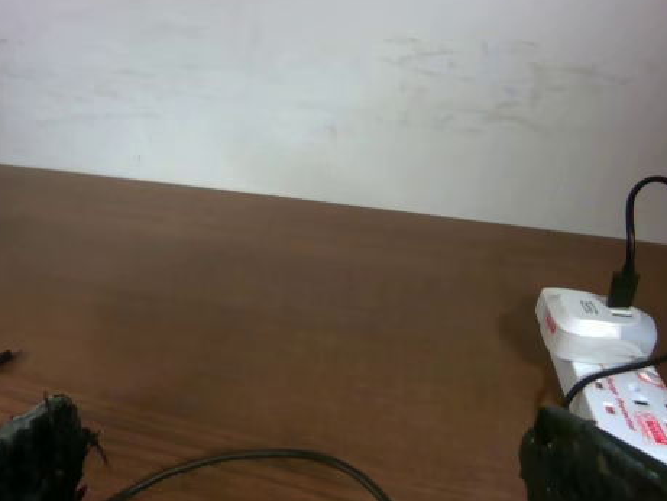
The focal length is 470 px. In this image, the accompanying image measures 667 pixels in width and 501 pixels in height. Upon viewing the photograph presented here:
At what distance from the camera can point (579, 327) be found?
0.355 metres

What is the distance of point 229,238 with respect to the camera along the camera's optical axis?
53.2cm

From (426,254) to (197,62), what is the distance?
36.8cm

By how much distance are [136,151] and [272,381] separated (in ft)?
1.473

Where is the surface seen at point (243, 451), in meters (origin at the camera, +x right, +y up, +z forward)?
(-0.056, -0.125, 0.289)

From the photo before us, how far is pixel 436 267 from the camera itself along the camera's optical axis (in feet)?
1.681

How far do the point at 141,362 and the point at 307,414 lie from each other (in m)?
0.133

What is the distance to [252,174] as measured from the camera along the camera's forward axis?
0.639 meters

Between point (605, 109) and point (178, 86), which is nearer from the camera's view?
point (605, 109)

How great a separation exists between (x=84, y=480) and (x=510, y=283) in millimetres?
414

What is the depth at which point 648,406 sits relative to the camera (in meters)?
0.318

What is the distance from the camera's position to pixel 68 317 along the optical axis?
385 millimetres

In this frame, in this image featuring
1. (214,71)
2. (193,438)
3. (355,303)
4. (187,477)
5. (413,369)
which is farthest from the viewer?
(214,71)

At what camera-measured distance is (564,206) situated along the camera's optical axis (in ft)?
1.985

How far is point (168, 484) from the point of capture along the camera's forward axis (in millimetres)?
263

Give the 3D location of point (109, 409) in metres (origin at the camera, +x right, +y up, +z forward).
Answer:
(-0.150, -0.106, 0.305)

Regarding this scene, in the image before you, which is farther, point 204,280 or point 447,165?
point 447,165

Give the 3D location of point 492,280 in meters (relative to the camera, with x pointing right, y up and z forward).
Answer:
(0.165, -0.031, 0.497)

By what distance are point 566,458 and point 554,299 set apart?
0.358 meters

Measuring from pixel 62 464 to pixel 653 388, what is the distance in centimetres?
37.2

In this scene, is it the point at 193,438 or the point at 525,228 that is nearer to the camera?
the point at 193,438

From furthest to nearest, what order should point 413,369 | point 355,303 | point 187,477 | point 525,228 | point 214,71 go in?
point 525,228, point 214,71, point 355,303, point 413,369, point 187,477

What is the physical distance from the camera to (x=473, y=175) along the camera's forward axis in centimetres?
60.2
